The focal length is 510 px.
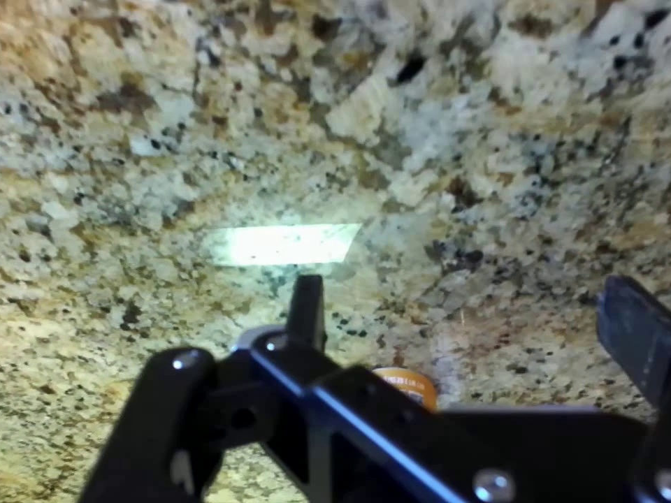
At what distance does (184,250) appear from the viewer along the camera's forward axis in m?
0.23

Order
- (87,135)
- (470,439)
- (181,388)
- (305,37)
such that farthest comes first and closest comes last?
(87,135) > (305,37) > (181,388) > (470,439)

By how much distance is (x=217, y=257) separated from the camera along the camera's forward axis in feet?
0.77

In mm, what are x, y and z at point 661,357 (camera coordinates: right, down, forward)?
(82, 27, 124)

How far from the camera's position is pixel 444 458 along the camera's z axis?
7.2cm

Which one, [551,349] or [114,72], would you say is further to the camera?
[551,349]

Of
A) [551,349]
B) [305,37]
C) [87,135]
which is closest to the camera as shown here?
[305,37]

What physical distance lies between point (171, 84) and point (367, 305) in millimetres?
130

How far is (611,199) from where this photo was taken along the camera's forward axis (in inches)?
7.80

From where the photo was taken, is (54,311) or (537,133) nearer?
(537,133)

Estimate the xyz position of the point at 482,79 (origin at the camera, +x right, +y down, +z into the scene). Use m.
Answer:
(0.050, -0.058, 0.170)

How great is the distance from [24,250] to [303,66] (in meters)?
0.16

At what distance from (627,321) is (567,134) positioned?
0.246 ft

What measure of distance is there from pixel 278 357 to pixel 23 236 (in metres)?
0.17

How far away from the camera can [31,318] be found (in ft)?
0.88

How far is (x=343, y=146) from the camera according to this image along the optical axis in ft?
0.63

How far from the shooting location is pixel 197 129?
191 mm

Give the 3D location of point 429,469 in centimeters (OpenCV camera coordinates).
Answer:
(1.3, 3.1, 7.1)

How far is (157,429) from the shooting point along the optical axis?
0.292ft

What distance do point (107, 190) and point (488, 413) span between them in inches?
6.99

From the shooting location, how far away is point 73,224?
0.23m

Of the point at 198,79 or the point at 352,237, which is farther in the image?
the point at 352,237
